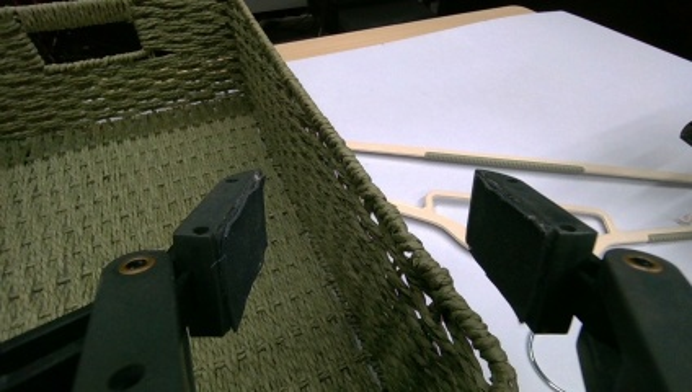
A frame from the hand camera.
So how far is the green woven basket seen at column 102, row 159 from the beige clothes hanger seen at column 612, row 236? ~45.3 cm
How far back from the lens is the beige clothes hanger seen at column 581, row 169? ~34.7 cm
